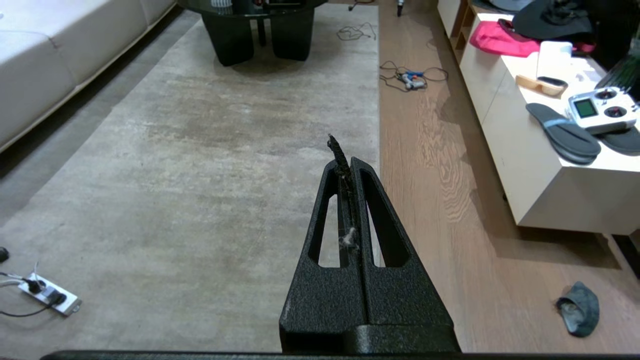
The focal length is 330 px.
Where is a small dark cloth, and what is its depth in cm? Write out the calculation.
Location: (578, 305)
Edges: (565, 324), (596, 296)
Size in the image = √((596 - 565)² + (324 - 296)²) = 42 px
Physical size ≈ 13.1 cm
Distance from the camera = focal length × physical size / size in the image = 330 × 13.1 / 42 = 102.9 cm
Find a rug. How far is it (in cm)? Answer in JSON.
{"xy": [161, 226], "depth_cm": 123.8}
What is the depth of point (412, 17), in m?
2.674
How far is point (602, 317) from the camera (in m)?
1.037
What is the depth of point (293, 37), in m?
2.019
